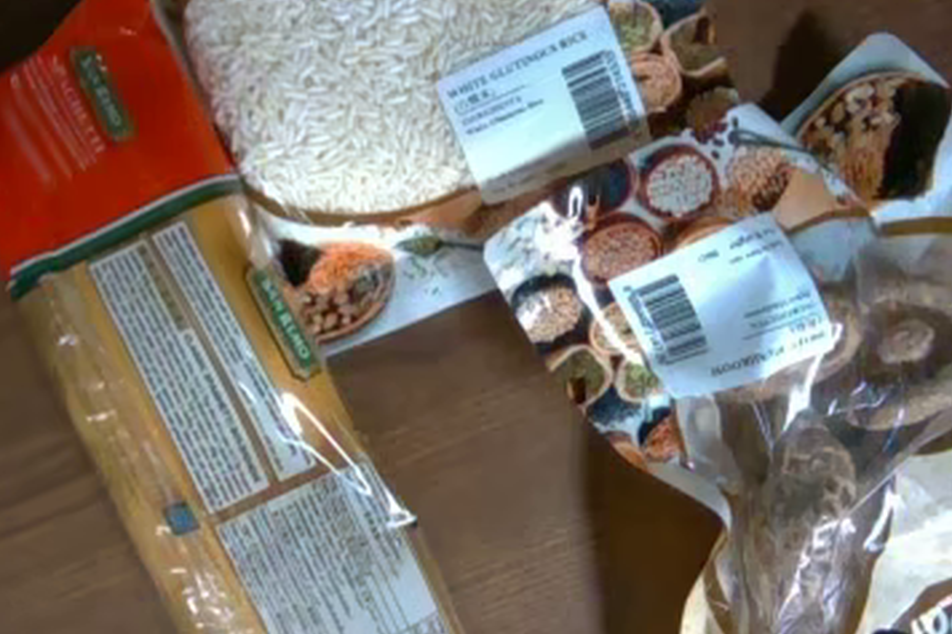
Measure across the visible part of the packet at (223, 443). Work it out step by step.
Real size ≈ 7.0 cm
Opposite edges: (114, 494), (335, 393)
Apparent size = √((335 - 114)² + (494 - 393)²) = 243 px
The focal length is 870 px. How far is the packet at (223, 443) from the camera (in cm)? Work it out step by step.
Depth = focal length · real size / apparent size = 870 · 7.0 / 243 = 25.1 cm
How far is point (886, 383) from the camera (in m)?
0.236
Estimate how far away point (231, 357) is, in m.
0.230
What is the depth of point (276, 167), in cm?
23.9
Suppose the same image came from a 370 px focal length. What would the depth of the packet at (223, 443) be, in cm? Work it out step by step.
Depth = focal length · real size / apparent size = 370 · 7.0 / 243 = 10.7 cm
